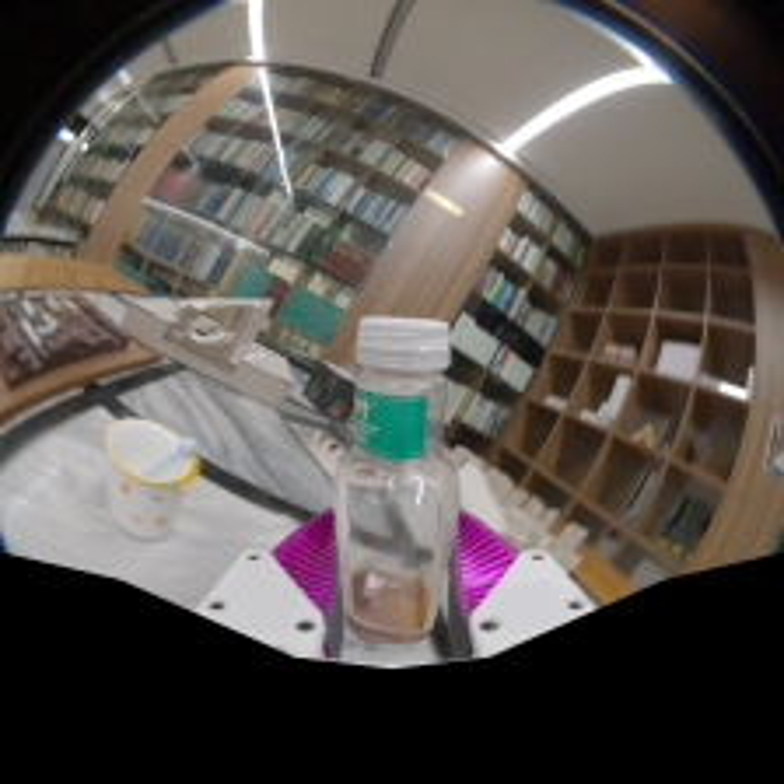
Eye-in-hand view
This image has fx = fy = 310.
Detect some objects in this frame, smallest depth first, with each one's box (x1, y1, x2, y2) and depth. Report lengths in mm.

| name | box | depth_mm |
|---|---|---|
| light blue spoon | [140, 438, 196, 480] | 240 |
| book | [360, 140, 388, 164] | 1907 |
| book | [228, 259, 273, 298] | 2005 |
| book | [266, 276, 290, 318] | 2060 |

